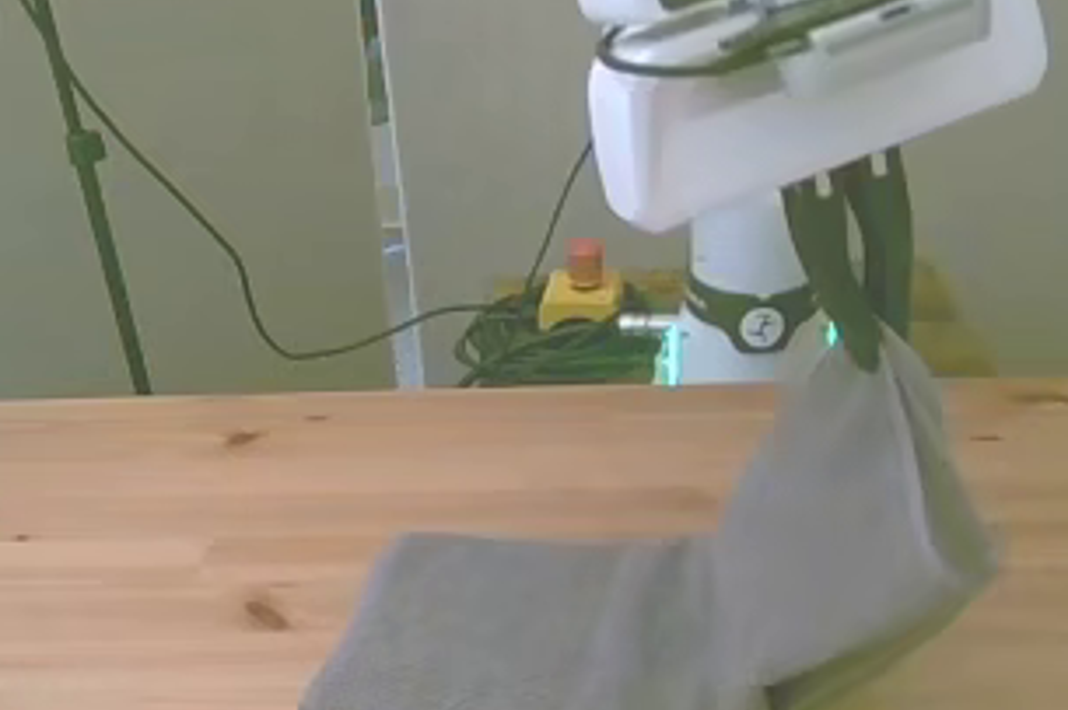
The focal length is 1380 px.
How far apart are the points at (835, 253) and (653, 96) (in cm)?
11.6
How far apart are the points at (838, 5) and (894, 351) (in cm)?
15.8
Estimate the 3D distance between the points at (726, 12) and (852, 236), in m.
0.12
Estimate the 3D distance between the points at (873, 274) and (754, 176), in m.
0.08
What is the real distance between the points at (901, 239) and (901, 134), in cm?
4.6
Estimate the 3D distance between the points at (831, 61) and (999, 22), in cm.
7.8
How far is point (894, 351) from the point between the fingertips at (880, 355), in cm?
1.2
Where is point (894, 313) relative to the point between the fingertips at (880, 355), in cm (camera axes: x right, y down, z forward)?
0.2, -1.7, -1.8
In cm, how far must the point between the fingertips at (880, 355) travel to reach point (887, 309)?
2.7
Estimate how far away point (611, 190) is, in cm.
57.4
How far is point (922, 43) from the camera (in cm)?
56.8
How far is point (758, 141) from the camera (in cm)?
55.9
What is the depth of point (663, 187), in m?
0.55
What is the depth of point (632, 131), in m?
0.54
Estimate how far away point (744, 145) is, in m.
0.56
